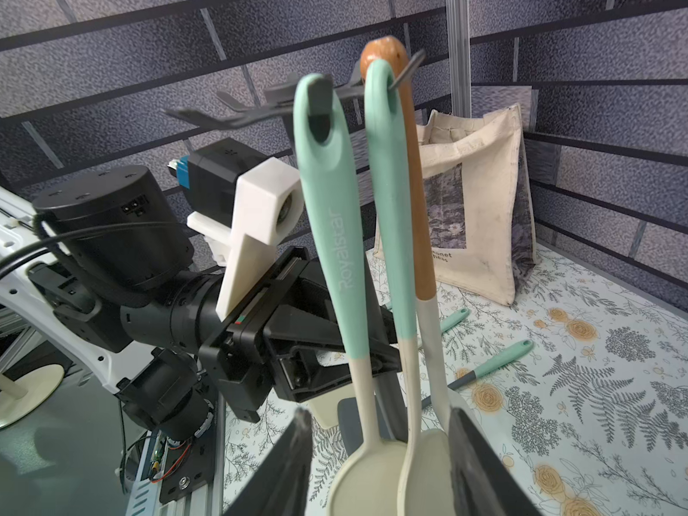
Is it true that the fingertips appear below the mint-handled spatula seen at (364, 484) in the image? no
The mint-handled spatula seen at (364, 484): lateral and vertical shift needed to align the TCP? left: 0.010 m; down: 0.152 m
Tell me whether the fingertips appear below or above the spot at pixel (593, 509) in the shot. above
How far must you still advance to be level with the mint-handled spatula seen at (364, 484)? 0.062 m
